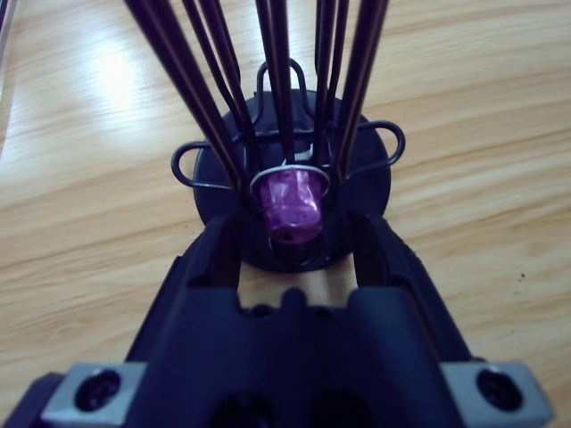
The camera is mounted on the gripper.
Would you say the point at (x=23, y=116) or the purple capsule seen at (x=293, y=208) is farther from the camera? the point at (x=23, y=116)
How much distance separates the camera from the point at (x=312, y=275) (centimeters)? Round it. 14 cm
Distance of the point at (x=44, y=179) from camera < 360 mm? yep
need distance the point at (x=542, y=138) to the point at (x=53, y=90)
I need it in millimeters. 321 mm
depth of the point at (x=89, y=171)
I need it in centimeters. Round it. 16 cm
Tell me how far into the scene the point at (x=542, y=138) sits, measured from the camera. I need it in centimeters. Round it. 16 cm
